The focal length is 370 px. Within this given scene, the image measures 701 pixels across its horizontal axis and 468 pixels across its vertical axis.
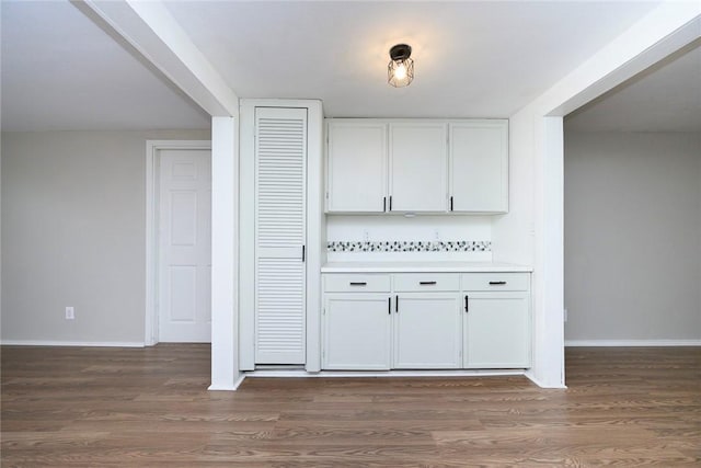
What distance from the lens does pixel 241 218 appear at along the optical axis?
9.16 feet

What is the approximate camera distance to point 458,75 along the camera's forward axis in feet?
7.77

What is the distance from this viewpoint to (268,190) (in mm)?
2795

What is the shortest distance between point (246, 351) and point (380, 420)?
1158 mm

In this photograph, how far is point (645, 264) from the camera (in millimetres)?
3680

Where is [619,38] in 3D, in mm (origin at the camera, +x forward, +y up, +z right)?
(1938, 1020, 1407)

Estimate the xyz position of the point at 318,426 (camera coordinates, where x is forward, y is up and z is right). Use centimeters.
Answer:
(215, -112, -19)

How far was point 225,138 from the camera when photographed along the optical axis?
267cm

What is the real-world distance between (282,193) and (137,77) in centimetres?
122

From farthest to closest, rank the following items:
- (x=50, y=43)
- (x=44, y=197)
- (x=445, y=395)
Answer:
(x=44, y=197)
(x=445, y=395)
(x=50, y=43)

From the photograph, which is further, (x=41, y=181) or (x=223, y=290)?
(x=41, y=181)

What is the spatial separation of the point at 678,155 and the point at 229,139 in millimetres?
4258

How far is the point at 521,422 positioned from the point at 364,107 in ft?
7.96

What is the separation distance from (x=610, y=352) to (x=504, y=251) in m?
1.44

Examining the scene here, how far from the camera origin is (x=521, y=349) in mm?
2896

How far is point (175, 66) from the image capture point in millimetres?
1896

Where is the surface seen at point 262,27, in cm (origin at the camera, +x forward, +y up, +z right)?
(186, 104, -44)

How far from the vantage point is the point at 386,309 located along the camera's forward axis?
2869mm

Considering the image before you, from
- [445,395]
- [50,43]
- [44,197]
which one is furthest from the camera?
[44,197]

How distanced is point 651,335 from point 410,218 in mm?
2675

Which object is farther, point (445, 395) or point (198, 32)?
point (445, 395)

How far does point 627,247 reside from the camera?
145 inches
